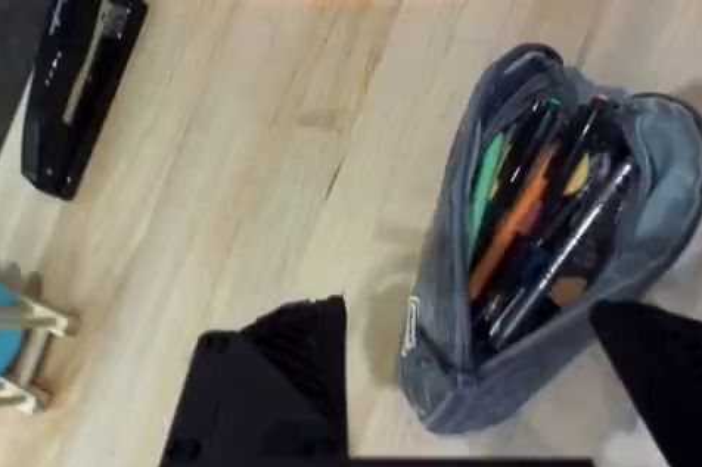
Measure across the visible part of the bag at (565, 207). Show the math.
Physical span ≈ 21.5 cm
Endpoints: (475, 429), (614, 88)
Span in the image = √((614 - 475)² + (429 - 88)²) = 368 px
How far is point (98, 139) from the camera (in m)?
0.463
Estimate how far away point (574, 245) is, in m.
0.319
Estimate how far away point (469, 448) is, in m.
0.354
